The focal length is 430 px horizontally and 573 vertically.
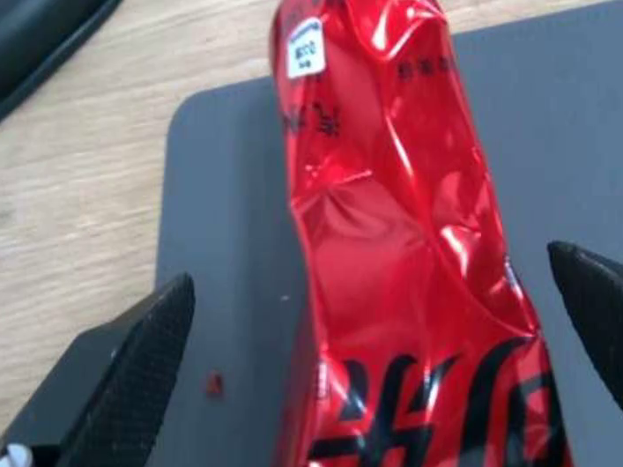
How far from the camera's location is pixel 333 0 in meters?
0.149

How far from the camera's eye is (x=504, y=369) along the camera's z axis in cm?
10.9

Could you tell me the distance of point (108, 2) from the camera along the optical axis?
0.272 m

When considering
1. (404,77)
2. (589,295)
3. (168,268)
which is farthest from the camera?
(168,268)

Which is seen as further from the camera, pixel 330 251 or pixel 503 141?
pixel 503 141

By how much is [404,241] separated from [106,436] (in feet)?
0.267

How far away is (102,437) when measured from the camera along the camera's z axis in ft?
0.264

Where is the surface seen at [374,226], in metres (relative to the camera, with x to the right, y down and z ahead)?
(0.019, -0.002, 0.126)

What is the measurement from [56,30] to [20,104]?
3.9 centimetres

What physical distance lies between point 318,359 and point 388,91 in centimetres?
6.8

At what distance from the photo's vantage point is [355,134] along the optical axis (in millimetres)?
138

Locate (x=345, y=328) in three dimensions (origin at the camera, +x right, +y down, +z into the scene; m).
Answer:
(0.009, 0.019, 0.115)

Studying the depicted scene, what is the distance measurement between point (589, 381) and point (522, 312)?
2.10 inches

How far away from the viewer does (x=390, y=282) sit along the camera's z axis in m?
0.118

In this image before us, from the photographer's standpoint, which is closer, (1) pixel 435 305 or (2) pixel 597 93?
(1) pixel 435 305

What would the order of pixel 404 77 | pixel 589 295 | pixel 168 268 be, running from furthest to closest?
pixel 168 268 → pixel 404 77 → pixel 589 295

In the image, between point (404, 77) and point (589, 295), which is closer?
point (589, 295)

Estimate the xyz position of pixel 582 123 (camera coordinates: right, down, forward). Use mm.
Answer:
(117, -36, 178)

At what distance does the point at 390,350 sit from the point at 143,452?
0.202ft

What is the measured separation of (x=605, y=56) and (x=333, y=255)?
15.5 cm

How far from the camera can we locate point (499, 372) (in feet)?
0.358

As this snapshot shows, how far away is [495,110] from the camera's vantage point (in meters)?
0.188

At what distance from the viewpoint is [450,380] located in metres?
0.109
